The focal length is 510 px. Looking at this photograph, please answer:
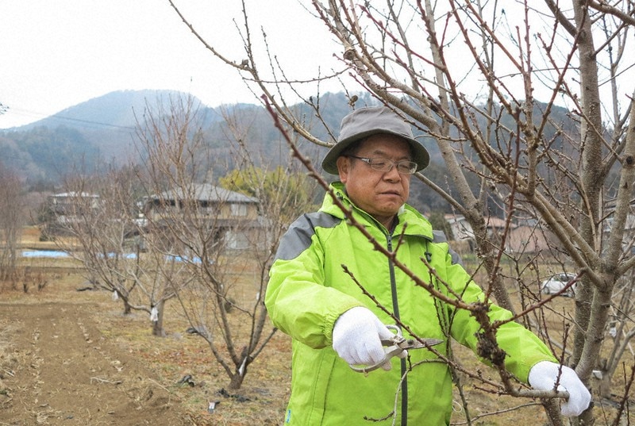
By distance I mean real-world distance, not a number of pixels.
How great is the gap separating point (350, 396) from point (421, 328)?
34 centimetres

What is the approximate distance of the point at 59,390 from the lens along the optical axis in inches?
248

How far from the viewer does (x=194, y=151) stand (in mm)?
6672

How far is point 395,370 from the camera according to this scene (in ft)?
5.56

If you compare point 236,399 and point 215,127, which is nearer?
point 236,399

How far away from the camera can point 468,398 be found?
22.7 ft

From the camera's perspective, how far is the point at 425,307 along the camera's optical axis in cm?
181

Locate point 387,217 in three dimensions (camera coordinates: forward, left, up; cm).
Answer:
(201, -28, -2)

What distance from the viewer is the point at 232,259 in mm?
10688

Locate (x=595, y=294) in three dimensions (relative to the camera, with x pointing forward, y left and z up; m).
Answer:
(1.44, -0.79, -0.23)

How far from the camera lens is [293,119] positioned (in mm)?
2172

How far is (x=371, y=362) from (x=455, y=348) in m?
9.94

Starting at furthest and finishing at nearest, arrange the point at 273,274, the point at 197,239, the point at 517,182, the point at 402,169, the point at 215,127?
the point at 215,127 → the point at 197,239 → the point at 402,169 → the point at 273,274 → the point at 517,182

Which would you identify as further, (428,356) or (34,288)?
(34,288)

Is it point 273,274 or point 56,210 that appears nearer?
point 273,274

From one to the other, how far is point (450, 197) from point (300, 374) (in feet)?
3.16

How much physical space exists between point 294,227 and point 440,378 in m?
0.74

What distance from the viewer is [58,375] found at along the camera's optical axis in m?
6.96

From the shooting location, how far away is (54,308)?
13031 millimetres

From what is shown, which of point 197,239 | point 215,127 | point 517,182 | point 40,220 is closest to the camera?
point 517,182

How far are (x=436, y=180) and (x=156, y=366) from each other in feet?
70.8

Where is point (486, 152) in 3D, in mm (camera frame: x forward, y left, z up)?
(1242, -415, 148)

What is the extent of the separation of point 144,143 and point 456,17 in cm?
609
